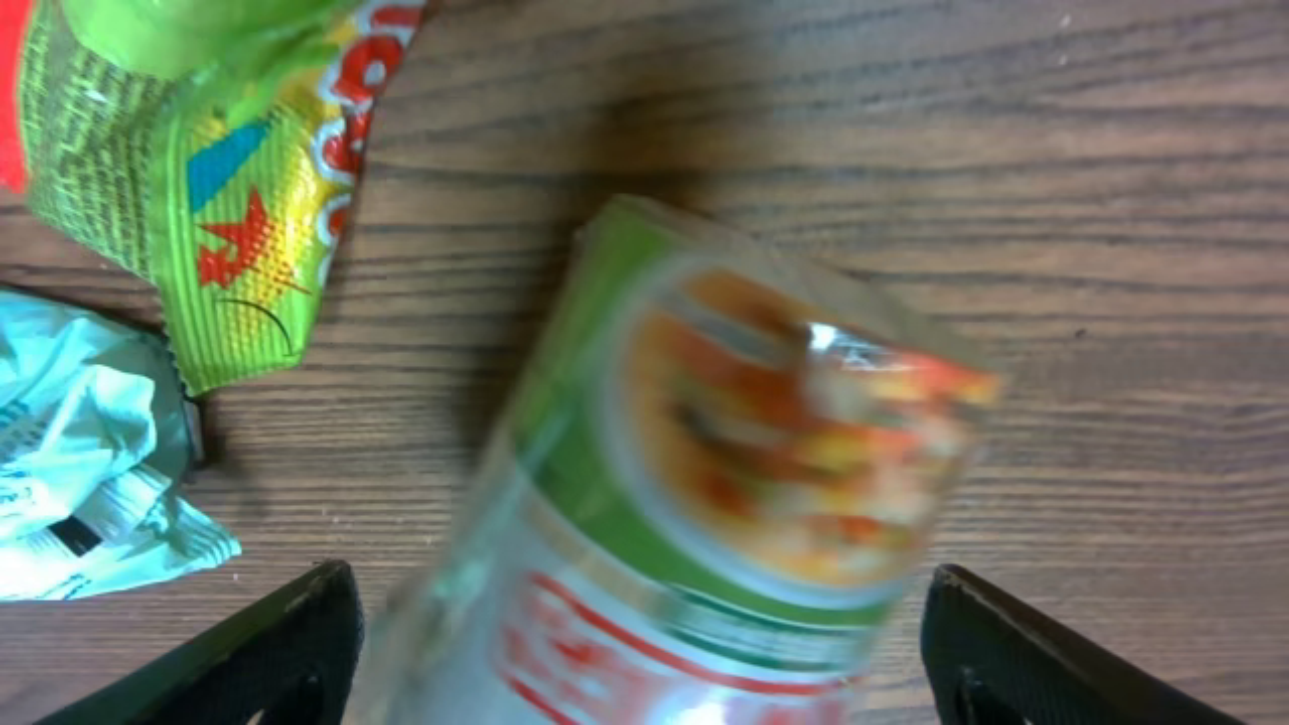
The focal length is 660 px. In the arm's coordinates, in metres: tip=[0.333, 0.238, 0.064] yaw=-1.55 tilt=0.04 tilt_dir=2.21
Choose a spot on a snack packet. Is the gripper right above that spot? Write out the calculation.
Snack packet: pixel (208, 164)
Going straight down, the gripper lands at: (648, 375)
Offset right in the image ≈ -0.082 m
Offset up in the image ≈ 0.054 m
Image right, in the arm's axes = (cos(yaw), sin(yaw)) = (cos(-1.55), sin(-1.55)) = (0.021, -1.000)
Image up, in the arm's axes = (-sin(yaw), cos(yaw)) = (1.000, 0.021)
Move = offset right · image right + offset up · image up = -0.082 · (0.021, -1.000) + 0.054 · (1.000, 0.021) = (0.052, 0.083) m
New position = tip + move = (0.333, 0.238) + (0.052, 0.083) = (0.385, 0.321) m
Length of the move = √(0.052² + 0.083²) = 0.098 m
Lined up (within 0.02 m)? 0.098 ≥ 0.02, so no
